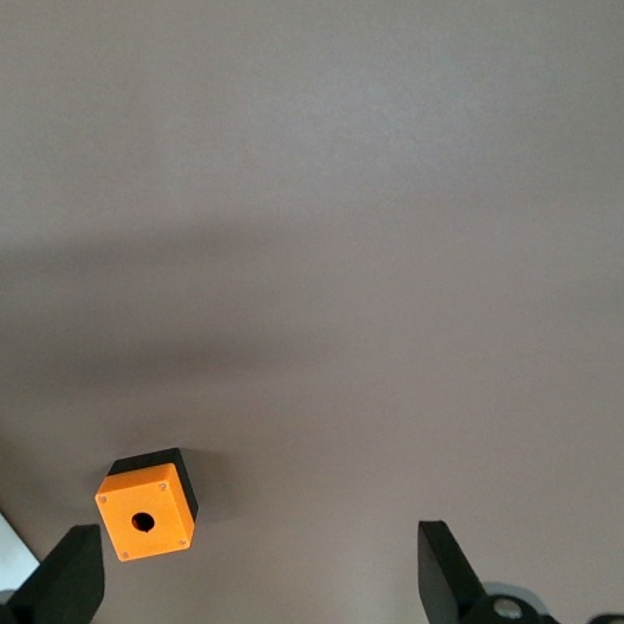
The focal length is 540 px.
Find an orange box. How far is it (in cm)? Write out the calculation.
Pixel: (146, 502)
Endpoints: (136, 457), (157, 553)
Span in pixels = √((157 - 136)² + (553 - 457)²) = 98 px
True span ≈ 9.6 cm
Depth = focal length · true span / span in pixels = 540 · 9.6 / 98 = 52.9 cm
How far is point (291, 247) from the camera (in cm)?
50.0
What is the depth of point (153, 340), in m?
0.52
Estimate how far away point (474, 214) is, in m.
0.50
